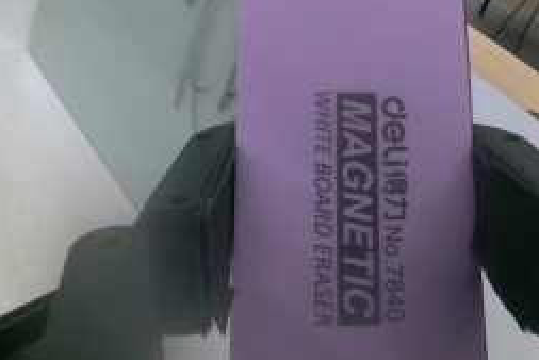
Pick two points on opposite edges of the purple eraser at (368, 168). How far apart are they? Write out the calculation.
Real size ≈ 4.2 cm
Opposite edges: (237, 168), (471, 168)
Size in pixels = 471 - 237 = 234 px
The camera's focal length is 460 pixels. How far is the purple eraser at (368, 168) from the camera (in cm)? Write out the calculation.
Depth = focal length × real size / size in pixels = 460 × 4.2 / 234 = 8.3 cm
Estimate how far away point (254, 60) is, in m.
0.085
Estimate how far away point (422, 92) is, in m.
0.085
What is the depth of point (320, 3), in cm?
8.7
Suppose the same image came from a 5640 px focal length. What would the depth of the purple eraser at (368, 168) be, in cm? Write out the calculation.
Depth = focal length × real size / size in pixels = 5640 × 4.2 / 234 = 101.2 cm
